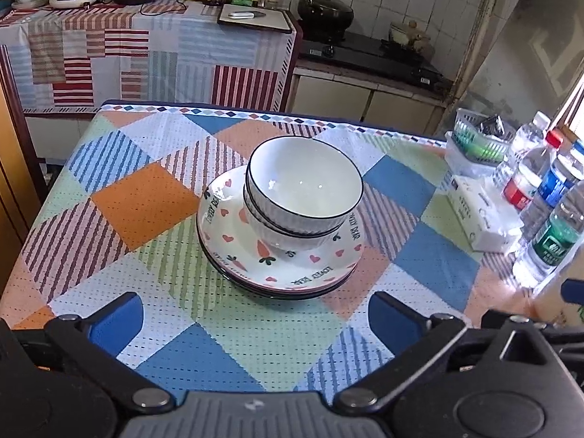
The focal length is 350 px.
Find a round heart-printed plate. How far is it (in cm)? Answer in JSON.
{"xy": [227, 235], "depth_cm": 40.7}
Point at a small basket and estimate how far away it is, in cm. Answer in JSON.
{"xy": [482, 148], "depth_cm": 55.7}
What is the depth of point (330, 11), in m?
1.297
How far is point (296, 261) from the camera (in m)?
0.395
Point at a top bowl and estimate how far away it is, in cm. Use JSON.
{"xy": [304, 184], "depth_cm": 35.2}
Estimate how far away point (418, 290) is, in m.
0.413
